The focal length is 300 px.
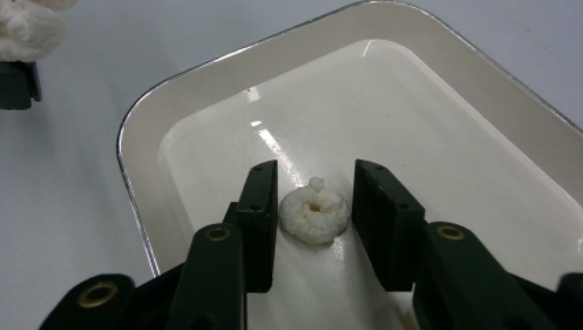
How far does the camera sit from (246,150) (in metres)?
0.127

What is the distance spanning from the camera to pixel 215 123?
5.30 inches

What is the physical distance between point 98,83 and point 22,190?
0.061 m

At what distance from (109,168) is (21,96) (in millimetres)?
42

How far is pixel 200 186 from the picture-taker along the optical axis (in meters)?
0.120

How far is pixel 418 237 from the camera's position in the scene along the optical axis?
0.224 ft

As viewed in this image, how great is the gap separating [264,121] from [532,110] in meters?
0.108

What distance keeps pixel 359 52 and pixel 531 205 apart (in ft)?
0.329

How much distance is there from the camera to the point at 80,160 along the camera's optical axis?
0.130m

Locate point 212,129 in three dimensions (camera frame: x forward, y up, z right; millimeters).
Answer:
(133, 15, -35)

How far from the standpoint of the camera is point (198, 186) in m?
0.120

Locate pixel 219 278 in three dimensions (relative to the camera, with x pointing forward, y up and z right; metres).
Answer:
(0.053, -0.020, -0.013)

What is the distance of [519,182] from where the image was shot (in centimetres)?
11.6

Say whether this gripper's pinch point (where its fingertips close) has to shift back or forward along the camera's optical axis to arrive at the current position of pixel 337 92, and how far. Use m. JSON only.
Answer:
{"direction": "forward", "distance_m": 0.028}

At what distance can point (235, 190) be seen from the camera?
11.8 cm

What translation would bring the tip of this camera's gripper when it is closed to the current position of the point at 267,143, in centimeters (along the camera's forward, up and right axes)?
(1.6, 1.5, -1.9)

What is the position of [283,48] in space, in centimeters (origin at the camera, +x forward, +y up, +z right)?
(14.0, 5.4, -0.3)

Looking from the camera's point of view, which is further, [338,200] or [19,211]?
[19,211]

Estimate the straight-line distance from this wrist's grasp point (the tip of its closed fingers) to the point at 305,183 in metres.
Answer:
0.007

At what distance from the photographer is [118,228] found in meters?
0.114

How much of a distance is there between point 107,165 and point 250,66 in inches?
3.00

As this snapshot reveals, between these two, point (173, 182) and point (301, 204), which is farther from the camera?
point (173, 182)

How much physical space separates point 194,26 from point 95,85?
0.203 ft

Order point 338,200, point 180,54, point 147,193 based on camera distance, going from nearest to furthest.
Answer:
point 338,200
point 147,193
point 180,54

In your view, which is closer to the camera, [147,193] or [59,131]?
[147,193]

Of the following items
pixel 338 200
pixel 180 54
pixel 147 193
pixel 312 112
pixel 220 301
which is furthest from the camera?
pixel 180 54

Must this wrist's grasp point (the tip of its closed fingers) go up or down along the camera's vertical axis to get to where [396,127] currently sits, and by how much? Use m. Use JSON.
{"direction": "up", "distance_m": 0.023}
